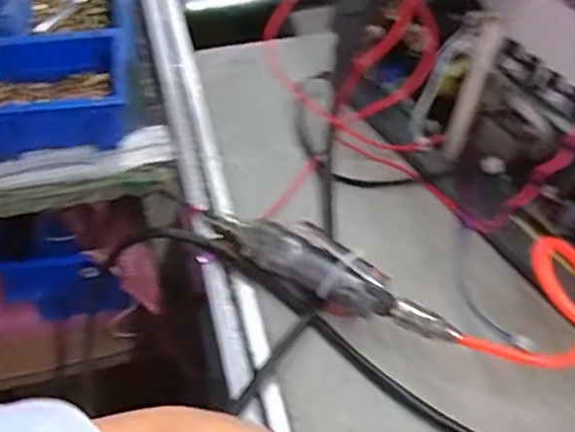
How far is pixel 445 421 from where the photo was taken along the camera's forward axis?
51.6 cm

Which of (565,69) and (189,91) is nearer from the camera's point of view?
(565,69)

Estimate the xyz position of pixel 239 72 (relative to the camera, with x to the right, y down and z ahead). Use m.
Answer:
(-0.056, -0.168, 0.733)

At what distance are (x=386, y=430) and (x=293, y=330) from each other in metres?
0.109

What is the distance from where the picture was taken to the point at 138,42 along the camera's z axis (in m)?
0.729

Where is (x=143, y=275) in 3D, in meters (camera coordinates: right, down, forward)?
(-0.171, 0.071, 0.735)

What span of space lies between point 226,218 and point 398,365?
0.687 feet

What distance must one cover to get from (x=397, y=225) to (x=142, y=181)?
257mm

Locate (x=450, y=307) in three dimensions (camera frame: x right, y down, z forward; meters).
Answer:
(0.148, 0.083, 0.577)

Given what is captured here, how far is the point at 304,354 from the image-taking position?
0.525 meters

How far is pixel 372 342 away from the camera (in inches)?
20.98

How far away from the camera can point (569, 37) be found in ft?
1.651

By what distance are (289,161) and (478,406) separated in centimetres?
29.6

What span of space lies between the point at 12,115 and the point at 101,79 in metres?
0.106

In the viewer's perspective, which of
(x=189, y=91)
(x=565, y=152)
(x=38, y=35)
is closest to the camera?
(x=565, y=152)

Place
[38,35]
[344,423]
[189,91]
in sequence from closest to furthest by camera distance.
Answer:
[344,423] < [38,35] < [189,91]

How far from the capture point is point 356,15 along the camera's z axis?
2.181 feet

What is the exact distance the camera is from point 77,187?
611mm

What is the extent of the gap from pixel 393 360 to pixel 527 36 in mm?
294

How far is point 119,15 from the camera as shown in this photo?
26.29 inches

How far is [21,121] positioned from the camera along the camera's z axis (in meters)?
0.590

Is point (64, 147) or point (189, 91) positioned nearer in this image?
point (64, 147)

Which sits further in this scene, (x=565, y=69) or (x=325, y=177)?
(x=325, y=177)
